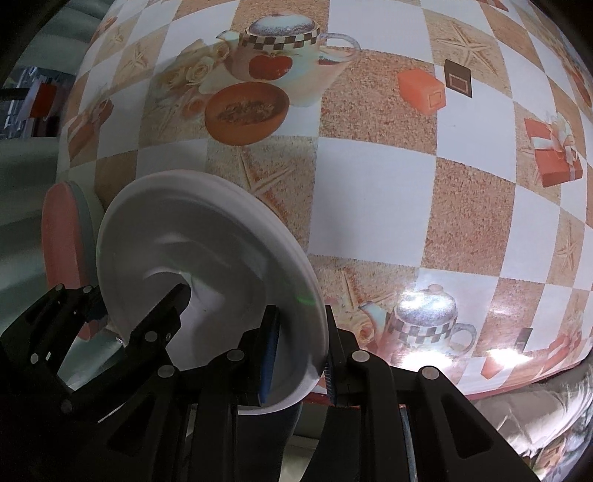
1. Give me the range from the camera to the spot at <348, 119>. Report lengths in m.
0.117 m
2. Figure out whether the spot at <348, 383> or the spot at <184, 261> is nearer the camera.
The spot at <348, 383>
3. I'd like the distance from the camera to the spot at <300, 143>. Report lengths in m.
0.126 m
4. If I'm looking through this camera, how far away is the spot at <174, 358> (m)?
0.124 m
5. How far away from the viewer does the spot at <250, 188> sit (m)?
0.135 m
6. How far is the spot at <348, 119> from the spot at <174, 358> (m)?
0.187 m
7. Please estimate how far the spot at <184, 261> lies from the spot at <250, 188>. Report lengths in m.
0.060 m
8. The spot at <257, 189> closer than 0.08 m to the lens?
No
